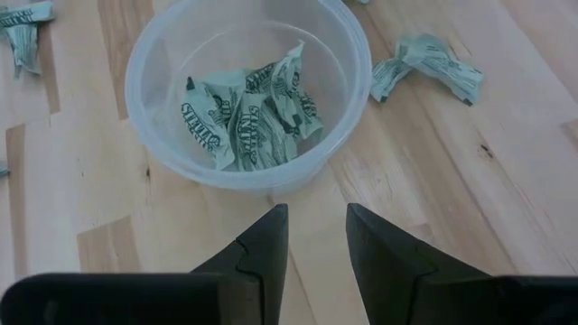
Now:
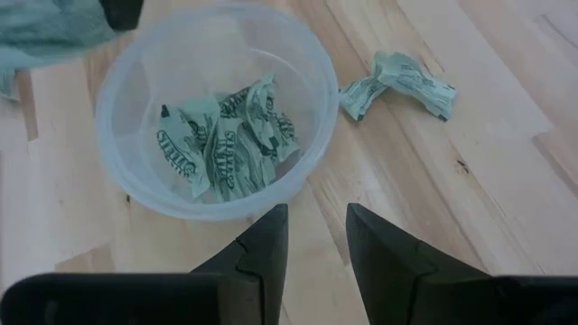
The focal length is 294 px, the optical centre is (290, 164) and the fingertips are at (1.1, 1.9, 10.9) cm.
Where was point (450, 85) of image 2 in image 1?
[477, 69]
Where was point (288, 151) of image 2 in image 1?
[311, 129]
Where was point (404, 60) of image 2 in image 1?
[430, 41]
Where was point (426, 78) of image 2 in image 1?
[452, 60]
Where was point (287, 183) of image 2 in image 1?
[309, 160]
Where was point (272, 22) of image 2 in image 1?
out of view
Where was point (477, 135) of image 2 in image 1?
[503, 121]
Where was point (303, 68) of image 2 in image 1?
[334, 42]
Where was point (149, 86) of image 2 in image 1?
[176, 57]
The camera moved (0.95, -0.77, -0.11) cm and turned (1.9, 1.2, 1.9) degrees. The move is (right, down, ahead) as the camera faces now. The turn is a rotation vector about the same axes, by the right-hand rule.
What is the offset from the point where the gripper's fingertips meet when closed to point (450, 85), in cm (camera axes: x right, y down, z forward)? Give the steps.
Same point in image 1: (477, 69)
Lens distortion: small
Without the rotation = (477, 69) rotated by (-1.9, -1.2, -1.9) degrees = (464, 75)
Disparity in x = 464 - 450 = 14 px
Pixels from centre = 464 - 290 = 174 px
Depth = (focal length × move right - pixels from centre × move ahead) / disparity = (294 × 0.95 - 174 × (-0.11)) / 14 = (279.3 - (-19.14)) / 14 = 298.44 / 14 = 21.3 cm
Right of the camera = (x - centre x) × depth / focal length = (450 - 290) × 21.3 / 294 = 11.6 cm
Down from the camera = (y - centre y) × depth / focal length = (85 - 164) × 21.3 / 294 = -5.7 cm
Offset = (right, down, depth) - fingertips = (11.6, -5.7, 21.3) - (1.1, 1.9, 10.9) = (10.5, -7.6, 10.4) cm
Between the fingers? no
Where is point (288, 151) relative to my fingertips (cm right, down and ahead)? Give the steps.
Same point in image 1: (311, 129)
Lens distortion: small
Without the rotation = (311, 129) rotated by (-1.9, -1.2, -1.9) degrees = (304, 138)
Disparity in x = 304 - 288 = 16 px
Pixels from centre = 304 - 290 = 14 px
Depth = (focal length × move right - pixels from centre × move ahead) / disparity = (294 × 0.95 - 14 × (-0.11)) / 16 = (279.3 - (-1.54)) / 16 = 280.84 / 16 = 17.6 cm
Right of the camera = (x - centre x) × depth / focal length = (288 - 290) × 17.6 / 294 = -0.1 cm
Down from the camera = (y - centre y) × depth / focal length = (151 - 164) × 17.6 / 294 = -0.8 cm
Offset = (right, down, depth) - fingertips = (-0.1, -0.8, 17.6) - (1.1, 1.9, 10.9) = (-1.2, -2.7, 6.7) cm
Between the fingers? no
